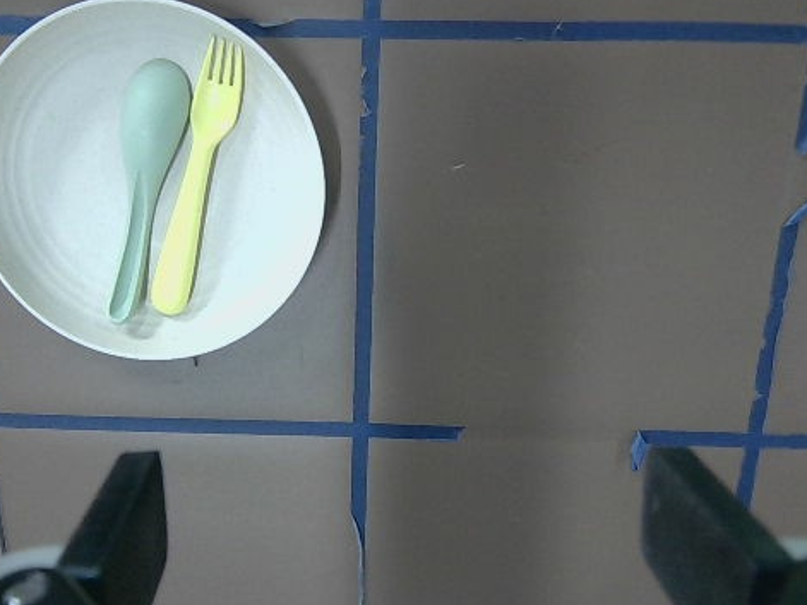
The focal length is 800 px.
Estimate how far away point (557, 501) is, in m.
0.505
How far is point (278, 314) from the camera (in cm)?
48.2
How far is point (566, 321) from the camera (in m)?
0.473
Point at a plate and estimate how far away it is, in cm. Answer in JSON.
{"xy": [40, 191], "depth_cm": 46.4}
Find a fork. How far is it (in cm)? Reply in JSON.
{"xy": [194, 184], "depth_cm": 45.1}
